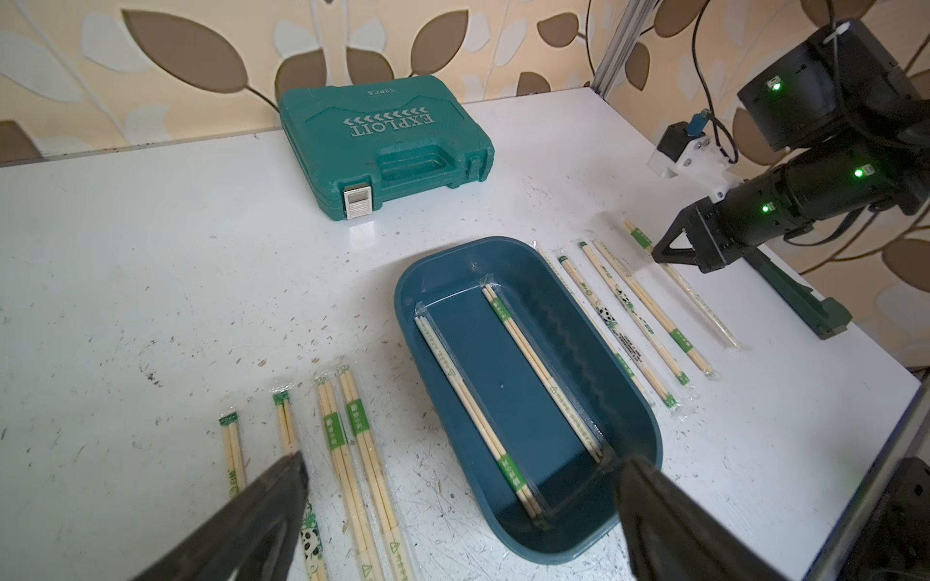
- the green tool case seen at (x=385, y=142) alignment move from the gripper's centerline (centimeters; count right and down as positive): [-10, -6]
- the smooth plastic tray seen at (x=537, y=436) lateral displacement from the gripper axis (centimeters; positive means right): +7
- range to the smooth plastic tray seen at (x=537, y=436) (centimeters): 31
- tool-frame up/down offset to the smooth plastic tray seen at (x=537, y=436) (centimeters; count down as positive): +17
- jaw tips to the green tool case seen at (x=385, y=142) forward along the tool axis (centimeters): 38
